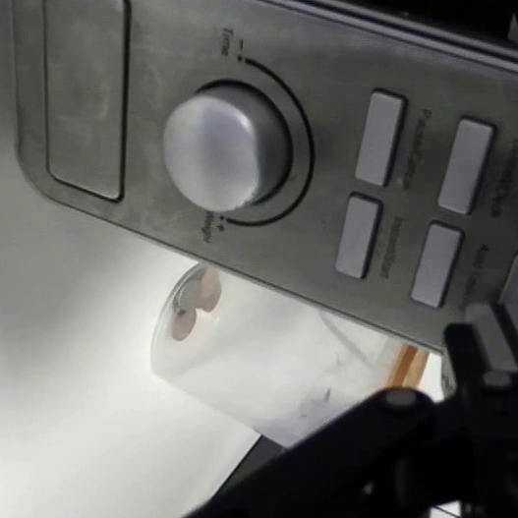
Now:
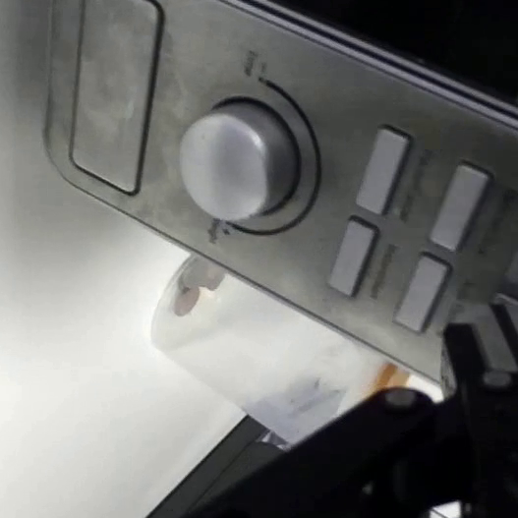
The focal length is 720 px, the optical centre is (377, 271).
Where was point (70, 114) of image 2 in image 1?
[42, 125]
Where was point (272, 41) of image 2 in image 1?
[248, 15]
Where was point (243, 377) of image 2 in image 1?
[252, 399]
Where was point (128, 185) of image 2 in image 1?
[111, 192]
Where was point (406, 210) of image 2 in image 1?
[409, 178]
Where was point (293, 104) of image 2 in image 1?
[276, 79]
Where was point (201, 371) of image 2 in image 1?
[206, 395]
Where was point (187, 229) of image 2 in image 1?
[178, 231]
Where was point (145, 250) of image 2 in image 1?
[137, 272]
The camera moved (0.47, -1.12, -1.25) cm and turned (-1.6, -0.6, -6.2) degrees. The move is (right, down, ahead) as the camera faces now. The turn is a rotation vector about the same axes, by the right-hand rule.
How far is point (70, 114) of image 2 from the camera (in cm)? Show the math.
In image 1: (42, 125)
Lens distortion: small
Corrected for the turn = (42, 125) rotated by (1.6, 0.6, 6.2) degrees = (68, 70)
Parallax in y = 70 - 114 = -44 px
Pixels from centre = 70 - 271 = -201 px
Depth = (focal length * move down - pixels from centre * move ahead) / parallax = (720 * (-1.12) - (-201) * (-1.25)) / (-44) = (-806.4 - 251.25) / (-44) = -1057.65 / (-44) = 24.0 cm
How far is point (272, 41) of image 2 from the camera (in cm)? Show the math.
In image 1: (248, 15)
Lens distortion: small
Corrected for the turn = (248, 15) rotated by (1.6, 0.6, 6.2) degrees = (284, -20)
Parallax in y = -20 - 41 = -61 px
Pixels from centre = -20 - 271 = -291 px
Depth = (focal length * move down - pixels from centre * move ahead) / parallax = (720 * (-1.12) - (-291) * (-1.25)) / (-61) = (-806.4 - 363.75) / (-61) = -1170.15 / (-61) = 19.2 cm
